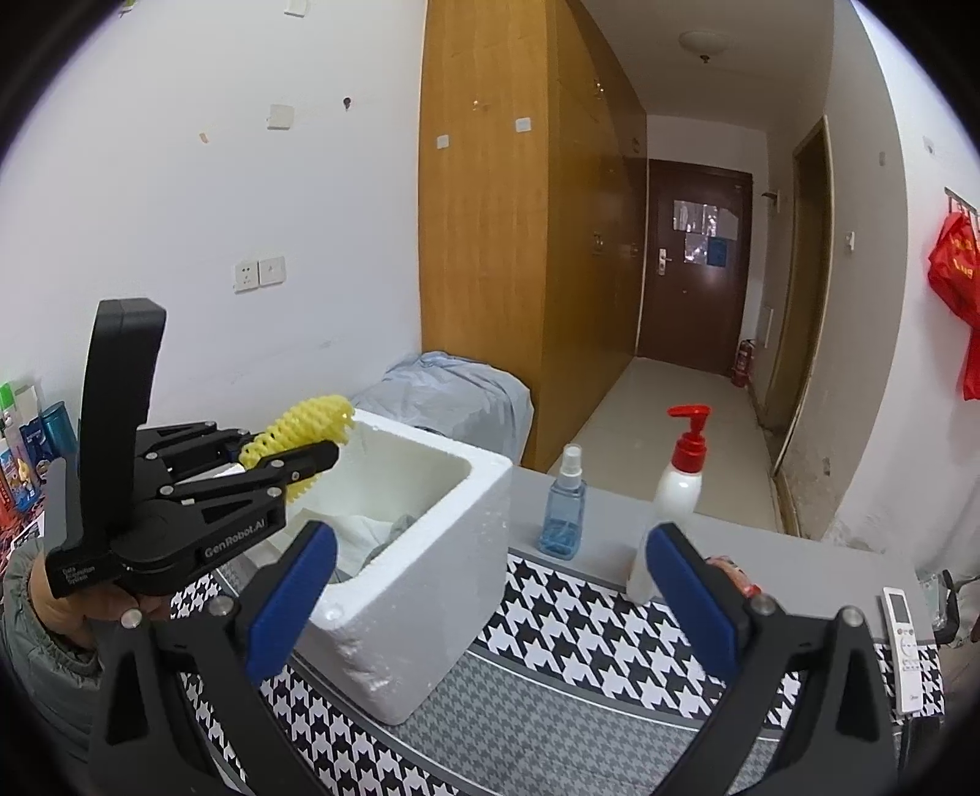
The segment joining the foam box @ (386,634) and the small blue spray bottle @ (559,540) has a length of 9.6 in.
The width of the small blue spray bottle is 1.5 in.
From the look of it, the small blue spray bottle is 14.8 in from the camera.
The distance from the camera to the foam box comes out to 6.7 in.
